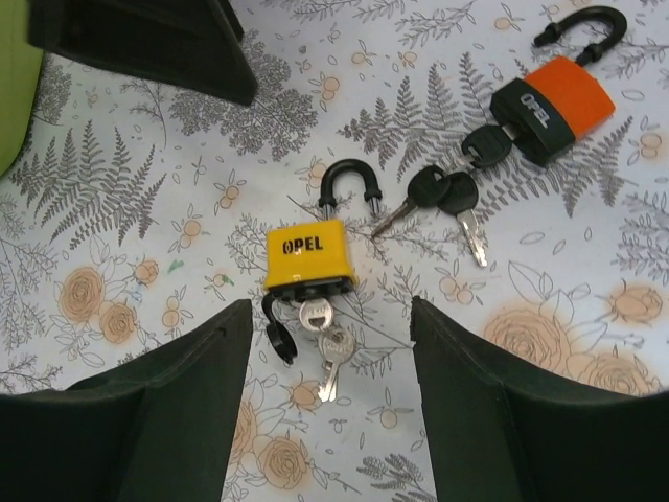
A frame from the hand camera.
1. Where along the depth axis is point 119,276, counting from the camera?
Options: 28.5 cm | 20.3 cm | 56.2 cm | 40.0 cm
28.5 cm
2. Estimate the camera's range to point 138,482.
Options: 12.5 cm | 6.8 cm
6.8 cm
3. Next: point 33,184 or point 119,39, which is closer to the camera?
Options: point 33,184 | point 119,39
point 119,39
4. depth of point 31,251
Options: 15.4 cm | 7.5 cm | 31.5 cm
31.5 cm
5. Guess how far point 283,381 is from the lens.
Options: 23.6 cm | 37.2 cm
23.6 cm
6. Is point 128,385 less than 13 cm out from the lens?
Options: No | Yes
Yes
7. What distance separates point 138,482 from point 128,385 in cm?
1.6 cm
